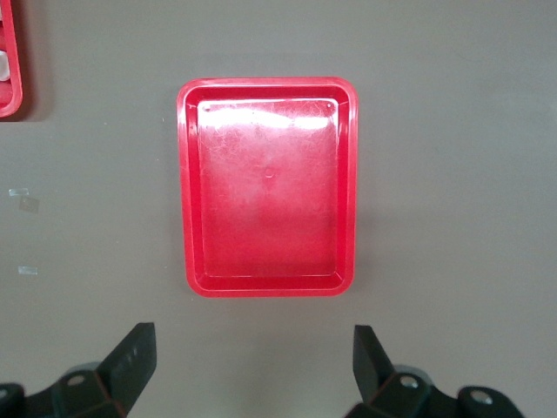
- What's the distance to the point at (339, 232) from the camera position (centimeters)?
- Somewhere near 54.5 centimeters.
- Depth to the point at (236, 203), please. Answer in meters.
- Roughly 0.544 meters.
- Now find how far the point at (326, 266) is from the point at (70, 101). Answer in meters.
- About 0.487 meters apart.
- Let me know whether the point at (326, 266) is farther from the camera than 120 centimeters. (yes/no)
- No
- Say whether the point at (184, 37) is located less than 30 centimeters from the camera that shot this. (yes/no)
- No
